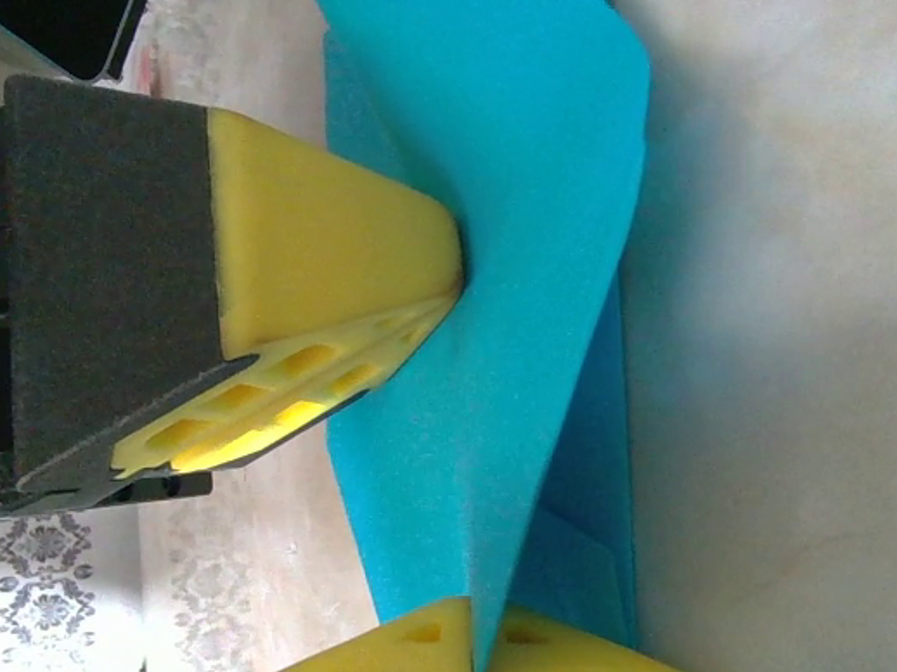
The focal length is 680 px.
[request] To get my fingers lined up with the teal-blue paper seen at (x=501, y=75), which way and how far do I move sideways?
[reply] 0.004 m right
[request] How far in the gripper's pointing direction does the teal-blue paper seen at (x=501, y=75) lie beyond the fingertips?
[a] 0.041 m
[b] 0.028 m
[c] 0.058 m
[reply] b
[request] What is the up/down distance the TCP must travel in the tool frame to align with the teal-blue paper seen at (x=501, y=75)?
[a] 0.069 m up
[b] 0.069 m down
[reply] a
